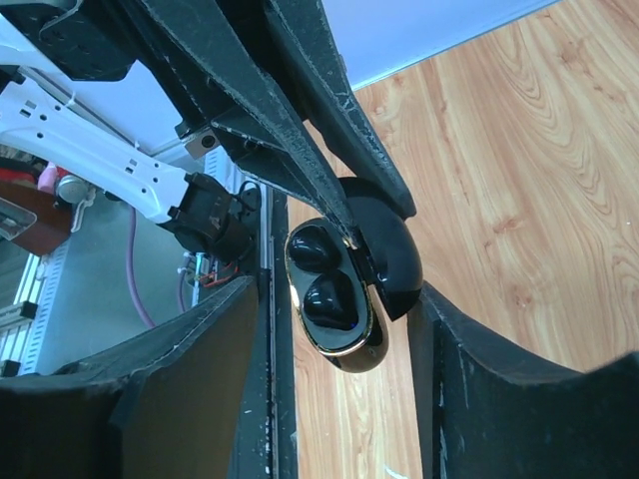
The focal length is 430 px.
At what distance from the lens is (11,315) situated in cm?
83.3

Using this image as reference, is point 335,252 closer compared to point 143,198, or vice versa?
point 335,252

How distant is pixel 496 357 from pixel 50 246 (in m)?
1.02

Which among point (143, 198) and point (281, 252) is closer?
point (143, 198)

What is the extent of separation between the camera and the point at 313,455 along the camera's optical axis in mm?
467

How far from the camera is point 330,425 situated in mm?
472

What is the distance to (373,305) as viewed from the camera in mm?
124

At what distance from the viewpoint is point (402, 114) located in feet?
2.07

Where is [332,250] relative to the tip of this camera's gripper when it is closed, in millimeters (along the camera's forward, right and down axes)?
(-11, 2, -13)

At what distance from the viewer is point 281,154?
16.6 centimetres

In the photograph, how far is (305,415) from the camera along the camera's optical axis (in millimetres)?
492

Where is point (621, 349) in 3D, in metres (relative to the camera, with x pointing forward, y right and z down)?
(0.375, 0.277, 0.101)

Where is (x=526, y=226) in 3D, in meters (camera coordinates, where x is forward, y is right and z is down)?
(0.468, 0.234, -0.015)

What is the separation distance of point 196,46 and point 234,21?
0.02 meters

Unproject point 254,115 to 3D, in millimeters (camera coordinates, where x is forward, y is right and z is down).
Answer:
(132, -20, -38)

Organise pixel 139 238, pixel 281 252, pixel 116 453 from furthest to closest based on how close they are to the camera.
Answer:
pixel 139 238 → pixel 281 252 → pixel 116 453

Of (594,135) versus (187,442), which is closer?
(187,442)

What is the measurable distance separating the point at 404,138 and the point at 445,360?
56.2 centimetres

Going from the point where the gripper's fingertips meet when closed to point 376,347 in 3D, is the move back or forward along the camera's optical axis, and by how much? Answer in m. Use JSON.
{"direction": "back", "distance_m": 0.022}

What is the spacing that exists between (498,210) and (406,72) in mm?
298

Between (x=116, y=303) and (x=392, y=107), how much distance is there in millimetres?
558

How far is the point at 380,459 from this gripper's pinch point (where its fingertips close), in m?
0.35

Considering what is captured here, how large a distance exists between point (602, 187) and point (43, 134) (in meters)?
0.59

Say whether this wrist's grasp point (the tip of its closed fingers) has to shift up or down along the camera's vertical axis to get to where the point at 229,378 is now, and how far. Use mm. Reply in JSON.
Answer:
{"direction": "down", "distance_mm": 19}

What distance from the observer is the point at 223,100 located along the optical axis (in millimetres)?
164

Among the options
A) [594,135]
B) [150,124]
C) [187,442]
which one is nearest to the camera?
[187,442]

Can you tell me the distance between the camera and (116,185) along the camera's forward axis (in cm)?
49.2
